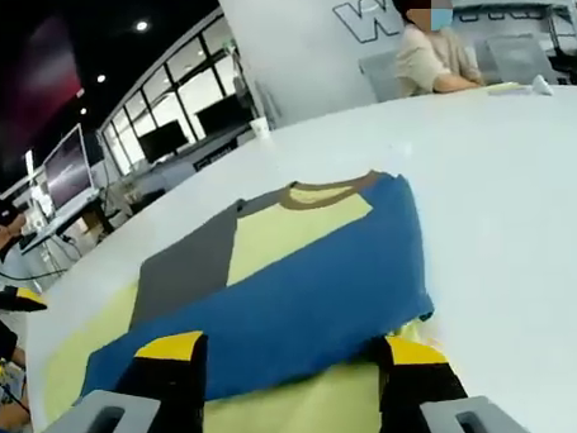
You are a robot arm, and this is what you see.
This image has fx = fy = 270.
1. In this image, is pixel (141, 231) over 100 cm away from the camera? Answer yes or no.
no
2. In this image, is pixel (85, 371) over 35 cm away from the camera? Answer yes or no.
no
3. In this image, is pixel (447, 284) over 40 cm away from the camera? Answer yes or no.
no
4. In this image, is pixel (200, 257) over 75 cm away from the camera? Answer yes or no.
no
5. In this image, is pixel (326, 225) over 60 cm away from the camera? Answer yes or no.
no
